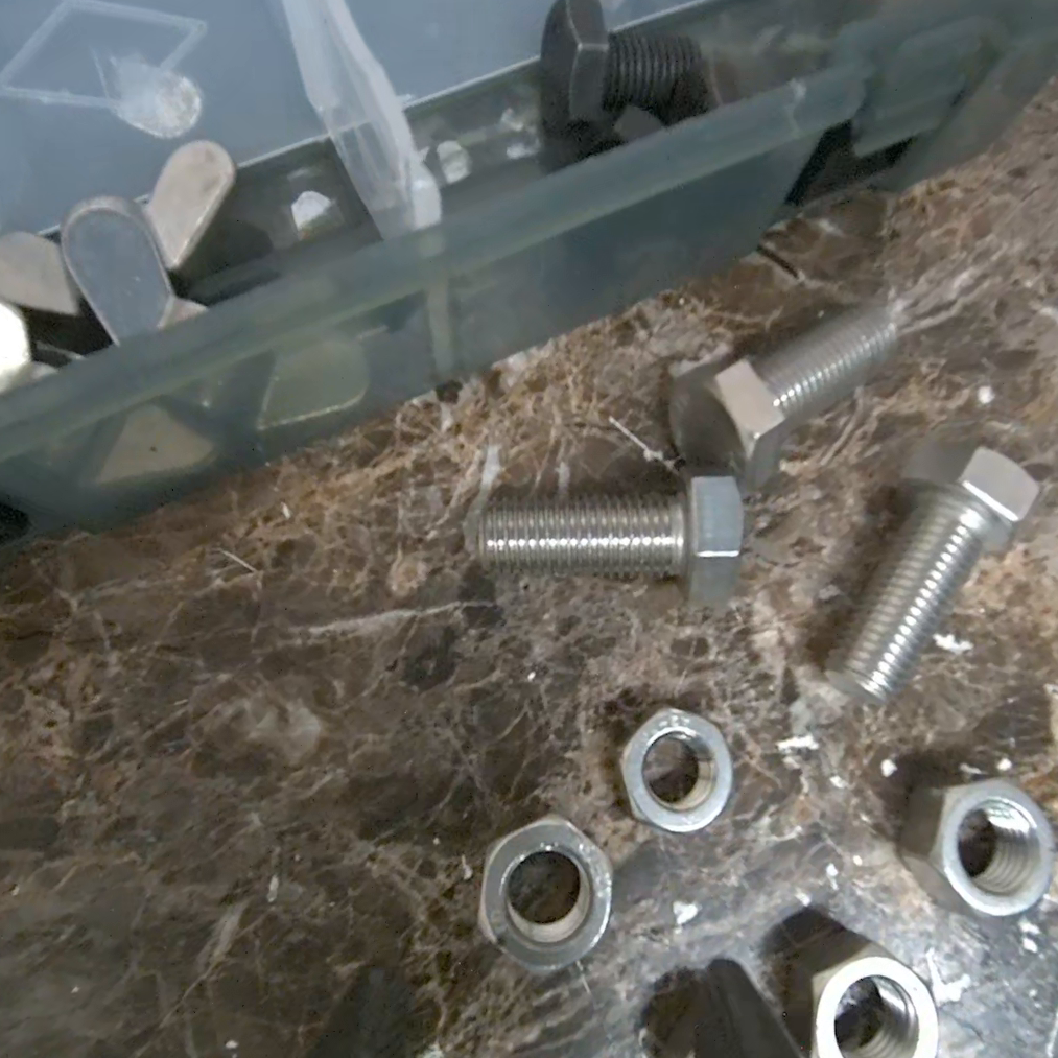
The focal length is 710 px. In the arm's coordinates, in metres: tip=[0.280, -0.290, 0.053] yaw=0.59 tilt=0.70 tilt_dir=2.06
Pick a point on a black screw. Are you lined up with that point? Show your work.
Black screw: at (621, 55)
Where the gripper would land if it went straight down: (533, 946)
Error right in the image ≈ 0.018 m
Error up in the image ≈ 0.169 m
Image right, in the arm's axes = (cos(yaw), sin(yaw)) = (cos(0.59), sin(0.59)) = (0.831, 0.556)
Image up, in the arm's axes = (-sin(yaw), cos(yaw)) = (-0.556, 0.831)
Move = error right × image right + error up × image up = 0.018 × (0.831, 0.556) + 0.169 × (-0.556, 0.831) = (-0.079, 0.150) m
Goal = tip + move = (0.280, -0.290) + (-0.079, 0.150) = (0.201, -0.140) m
Length of the move = √((-0.079)² + 0.150²) = 0.170 m
Lined up (within 0.02 m)? 0.170 ≥ 0.02, so no
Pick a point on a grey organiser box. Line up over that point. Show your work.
Grey organiser box: at (313, 306)
Where the gripper would land if it went straight down: (533, 946)
Error right in the image ≈ -0.035 m
Error up in the image ≈ 0.091 m
Image right, in the arm's axes = (cos(yaw), sin(yaw)) = (cos(0.59), sin(0.59)) = (0.831, 0.556)
Image up, in the arm's axes = (-sin(yaw), cos(yaw)) = (-0.556, 0.831)
Move = error right × image right + error up × image up = -0.035 × (0.831, 0.556) + 0.091 × (-0.556, 0.831) = (-0.080, 0.056) m
Goal = tip + move = (0.280, -0.290) + (-0.080, 0.056) = (0.200, -0.234) m
Length of the move = √((-0.080)² + 0.056²) = 0.098 m
Lined up to begin with (within 0.02 m)? 0.098 ≥ 0.02, so no
